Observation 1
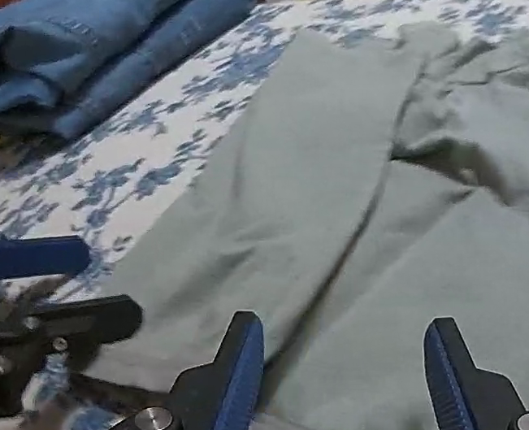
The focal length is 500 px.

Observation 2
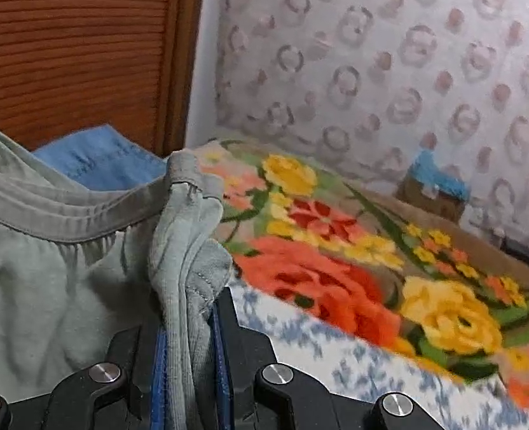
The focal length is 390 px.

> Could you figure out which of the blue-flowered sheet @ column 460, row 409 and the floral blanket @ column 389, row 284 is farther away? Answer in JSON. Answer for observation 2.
{"answer": "floral blanket"}
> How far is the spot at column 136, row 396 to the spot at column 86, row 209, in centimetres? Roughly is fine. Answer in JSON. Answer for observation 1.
{"answer_cm": 14}
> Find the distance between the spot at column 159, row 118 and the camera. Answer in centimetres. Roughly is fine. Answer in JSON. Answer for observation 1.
{"answer_cm": 35}
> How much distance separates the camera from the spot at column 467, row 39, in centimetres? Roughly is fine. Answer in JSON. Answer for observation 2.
{"answer_cm": 155}
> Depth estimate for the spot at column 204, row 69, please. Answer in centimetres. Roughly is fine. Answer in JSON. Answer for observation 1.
{"answer_cm": 40}
